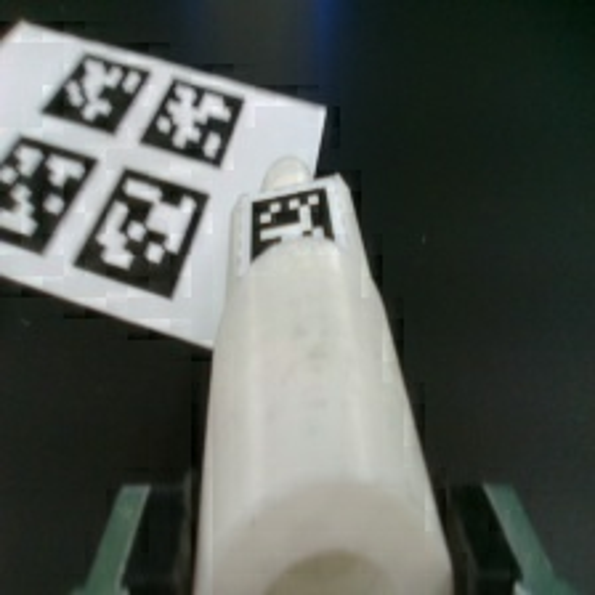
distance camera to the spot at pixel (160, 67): 23.9 cm.
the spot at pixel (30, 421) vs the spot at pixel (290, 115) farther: The spot at pixel (290, 115).
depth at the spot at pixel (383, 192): 19.7 cm.
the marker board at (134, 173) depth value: 19.4 cm.
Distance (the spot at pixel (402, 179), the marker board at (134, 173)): 12.6 cm.
